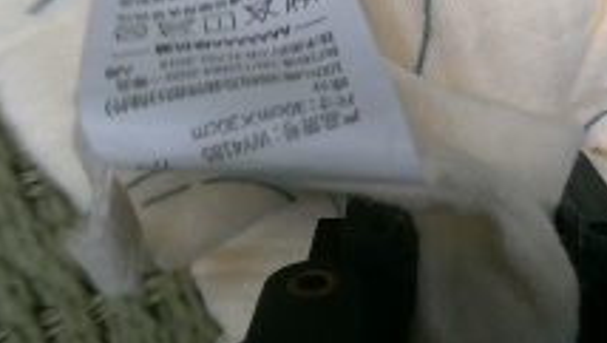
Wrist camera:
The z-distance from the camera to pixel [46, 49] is 12.3 cm.
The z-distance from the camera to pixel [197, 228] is 9.9 cm.
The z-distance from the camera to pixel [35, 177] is 12.6 cm.
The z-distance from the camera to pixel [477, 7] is 10.5 cm.
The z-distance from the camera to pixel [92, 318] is 12.9 cm.
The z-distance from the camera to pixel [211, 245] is 10.0 cm.
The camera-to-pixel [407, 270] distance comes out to 7.8 cm.
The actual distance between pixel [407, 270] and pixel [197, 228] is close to 3.6 cm.
